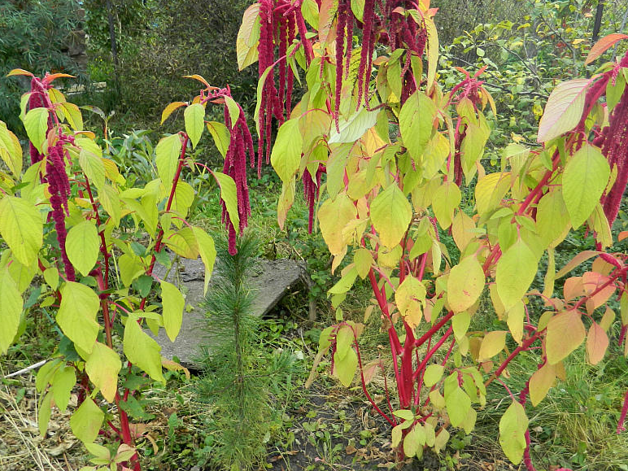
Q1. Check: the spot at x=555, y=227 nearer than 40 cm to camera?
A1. No

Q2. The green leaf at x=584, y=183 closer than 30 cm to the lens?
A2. No

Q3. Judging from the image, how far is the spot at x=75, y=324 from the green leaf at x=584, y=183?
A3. 80.7 cm

